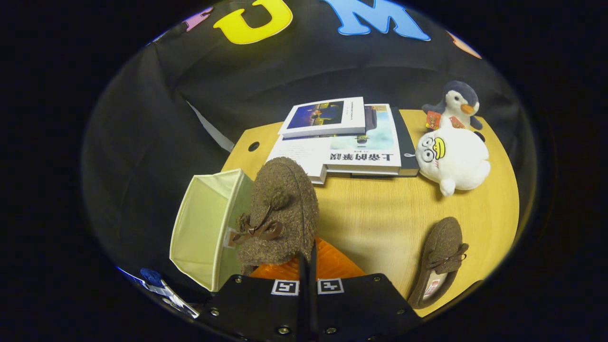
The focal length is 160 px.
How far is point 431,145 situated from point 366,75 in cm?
38.7

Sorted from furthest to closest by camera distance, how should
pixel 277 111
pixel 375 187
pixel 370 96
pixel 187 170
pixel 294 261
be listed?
pixel 187 170
pixel 277 111
pixel 370 96
pixel 375 187
pixel 294 261

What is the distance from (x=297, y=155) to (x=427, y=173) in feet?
1.025

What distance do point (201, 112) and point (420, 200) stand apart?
1131mm

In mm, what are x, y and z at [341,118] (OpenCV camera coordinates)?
(82, -174, 370)

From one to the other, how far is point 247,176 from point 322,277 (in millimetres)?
249

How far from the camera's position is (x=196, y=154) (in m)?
0.794

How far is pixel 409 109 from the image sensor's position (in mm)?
444

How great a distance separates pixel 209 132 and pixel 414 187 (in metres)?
1.127

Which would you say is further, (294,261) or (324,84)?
(324,84)

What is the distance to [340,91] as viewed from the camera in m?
0.516

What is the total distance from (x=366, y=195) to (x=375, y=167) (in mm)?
83

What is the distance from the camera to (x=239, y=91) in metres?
0.574

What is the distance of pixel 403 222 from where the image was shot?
0.888 ft

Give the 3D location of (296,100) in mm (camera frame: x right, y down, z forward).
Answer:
(-58, -377, 596)

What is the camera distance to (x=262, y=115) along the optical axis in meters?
0.699

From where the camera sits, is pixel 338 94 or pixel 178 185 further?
pixel 178 185

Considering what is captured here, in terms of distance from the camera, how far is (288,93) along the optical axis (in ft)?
1.855

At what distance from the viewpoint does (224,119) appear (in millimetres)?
755

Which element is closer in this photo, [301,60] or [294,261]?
[294,261]

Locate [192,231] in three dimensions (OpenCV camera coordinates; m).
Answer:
(-0.296, 0.156, 0.288)

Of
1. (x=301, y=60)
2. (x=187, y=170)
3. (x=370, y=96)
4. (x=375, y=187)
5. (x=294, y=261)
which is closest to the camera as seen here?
(x=294, y=261)

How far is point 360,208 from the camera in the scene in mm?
326
